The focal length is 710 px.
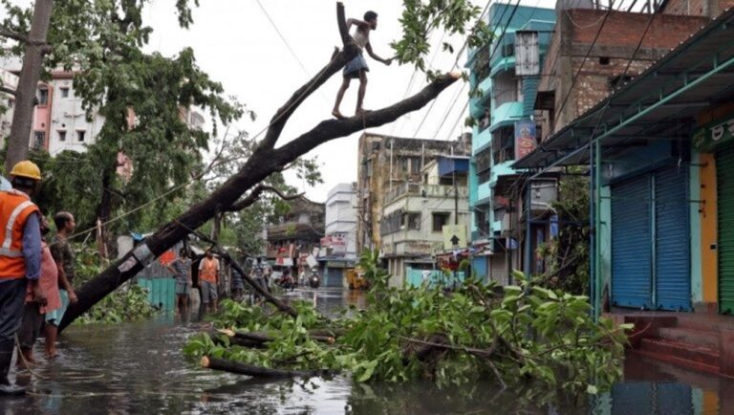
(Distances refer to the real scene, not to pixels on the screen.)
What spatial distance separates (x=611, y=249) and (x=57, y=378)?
41.3 ft

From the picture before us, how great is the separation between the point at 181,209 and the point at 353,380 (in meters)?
26.0

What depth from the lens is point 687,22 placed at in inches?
1074

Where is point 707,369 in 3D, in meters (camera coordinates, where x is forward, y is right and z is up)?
(8.37, 4.02, -1.91)

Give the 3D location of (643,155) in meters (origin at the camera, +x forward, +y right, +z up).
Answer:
(13.98, 5.45, 1.03)

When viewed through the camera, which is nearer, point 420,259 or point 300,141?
point 300,141

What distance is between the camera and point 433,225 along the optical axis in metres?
59.0

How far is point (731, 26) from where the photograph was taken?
775 cm

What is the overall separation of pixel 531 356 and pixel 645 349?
451cm

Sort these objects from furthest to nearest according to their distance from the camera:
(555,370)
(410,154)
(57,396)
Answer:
1. (410,154)
2. (555,370)
3. (57,396)

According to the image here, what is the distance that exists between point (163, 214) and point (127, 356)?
17.3 meters

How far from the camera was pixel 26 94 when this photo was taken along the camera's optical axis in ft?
32.1

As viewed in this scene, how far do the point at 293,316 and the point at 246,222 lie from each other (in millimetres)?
33191

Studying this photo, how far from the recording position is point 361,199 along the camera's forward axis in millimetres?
78750

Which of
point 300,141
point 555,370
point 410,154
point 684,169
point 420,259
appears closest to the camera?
point 555,370

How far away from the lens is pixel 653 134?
13008mm

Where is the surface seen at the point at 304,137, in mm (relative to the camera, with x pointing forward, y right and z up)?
(8914, -786, 882)

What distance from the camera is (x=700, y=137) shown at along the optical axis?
11.8 meters

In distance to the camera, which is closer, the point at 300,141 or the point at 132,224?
the point at 300,141

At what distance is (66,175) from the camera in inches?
915

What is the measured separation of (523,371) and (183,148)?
63.1 feet

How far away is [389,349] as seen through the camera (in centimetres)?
711

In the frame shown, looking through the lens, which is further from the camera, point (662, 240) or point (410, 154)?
point (410, 154)
